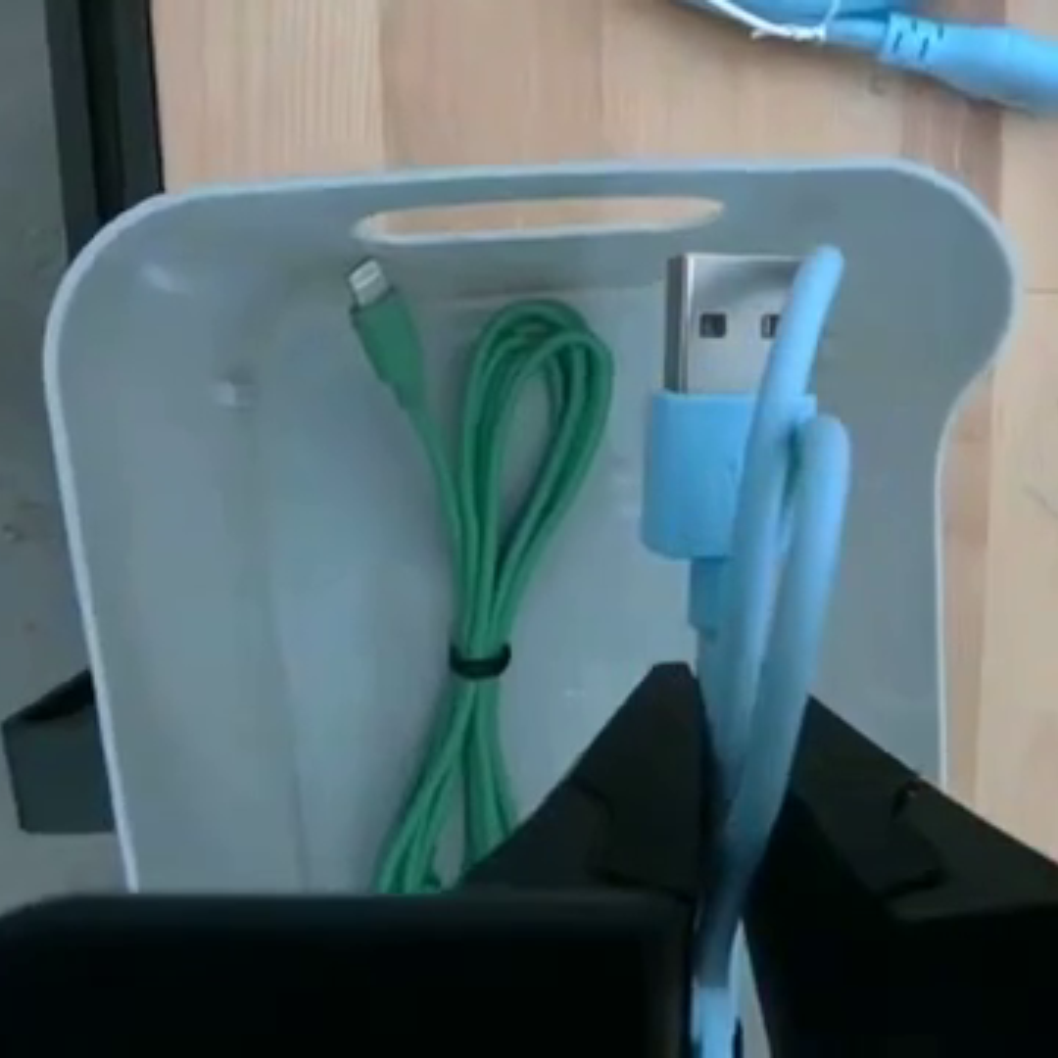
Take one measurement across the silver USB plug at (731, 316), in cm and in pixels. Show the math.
True size ≈ 1.3 cm
Endpoints: (729, 391), (733, 256)
Size in the image = sqrt((733 - 729)^2 + (391 - 256)^2) = 135 px
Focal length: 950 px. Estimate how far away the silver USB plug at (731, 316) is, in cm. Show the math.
Distance from the camera = focal length * true size / size in the image = 950 * 1.3 / 135 = 9.1 cm
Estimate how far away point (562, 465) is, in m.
0.205
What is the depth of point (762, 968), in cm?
8.3
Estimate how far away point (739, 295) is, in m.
0.090
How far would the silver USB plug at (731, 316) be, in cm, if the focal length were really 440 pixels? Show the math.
Distance from the camera = focal length * true size / size in the image = 440 * 1.3 / 135 = 4.2 cm
